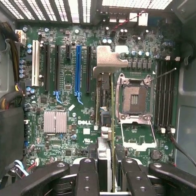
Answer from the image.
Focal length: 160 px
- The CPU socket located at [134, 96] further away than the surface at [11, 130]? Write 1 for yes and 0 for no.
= 1
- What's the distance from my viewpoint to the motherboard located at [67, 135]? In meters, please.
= 0.323
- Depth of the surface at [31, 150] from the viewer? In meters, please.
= 0.313
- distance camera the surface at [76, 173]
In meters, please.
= 0.099
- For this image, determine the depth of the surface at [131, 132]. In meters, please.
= 0.333
